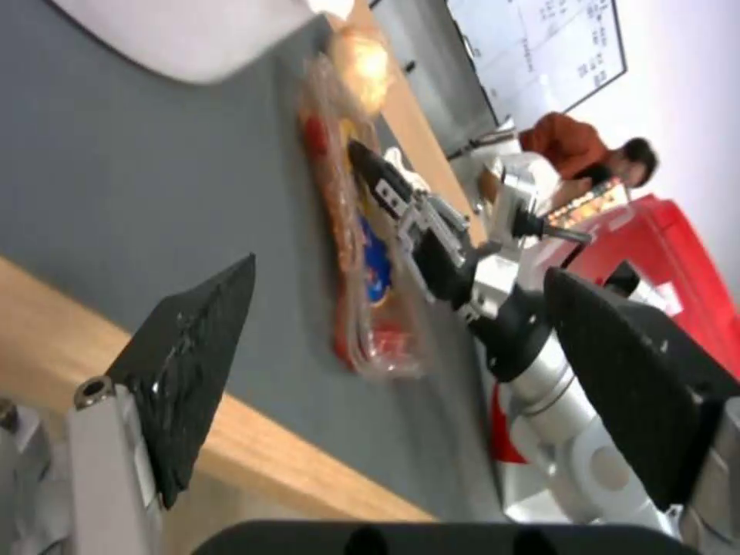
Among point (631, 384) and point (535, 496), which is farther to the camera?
point (535, 496)

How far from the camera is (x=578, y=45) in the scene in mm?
2804

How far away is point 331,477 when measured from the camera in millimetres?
219

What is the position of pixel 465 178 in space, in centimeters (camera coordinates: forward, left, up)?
(222.2, -57.0, 45.9)

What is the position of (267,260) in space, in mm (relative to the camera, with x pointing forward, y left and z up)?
(231, 63, 10)

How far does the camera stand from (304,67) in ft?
1.183

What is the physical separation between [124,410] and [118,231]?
0.360 feet

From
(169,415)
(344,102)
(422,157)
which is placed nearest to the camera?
(169,415)

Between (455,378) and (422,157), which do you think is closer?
(455,378)

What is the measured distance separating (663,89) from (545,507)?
3.593 metres

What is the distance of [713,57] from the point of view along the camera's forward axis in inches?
111.23

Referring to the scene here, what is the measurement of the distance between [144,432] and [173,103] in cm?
17.4

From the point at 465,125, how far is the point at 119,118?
3.526 m

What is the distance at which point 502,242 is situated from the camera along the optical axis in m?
0.277

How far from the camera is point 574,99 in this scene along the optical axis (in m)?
3.058

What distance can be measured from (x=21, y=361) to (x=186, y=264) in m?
0.069

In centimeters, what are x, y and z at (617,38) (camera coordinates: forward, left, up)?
(274.8, -182.9, 135.2)

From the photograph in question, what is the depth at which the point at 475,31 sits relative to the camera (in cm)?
277.4

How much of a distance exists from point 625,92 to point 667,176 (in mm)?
911

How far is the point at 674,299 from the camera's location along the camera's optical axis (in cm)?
36.7

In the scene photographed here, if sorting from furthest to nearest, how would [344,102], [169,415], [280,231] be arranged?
1. [344,102]
2. [280,231]
3. [169,415]

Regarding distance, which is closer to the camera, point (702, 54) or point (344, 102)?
point (344, 102)

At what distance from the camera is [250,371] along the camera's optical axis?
0.193m
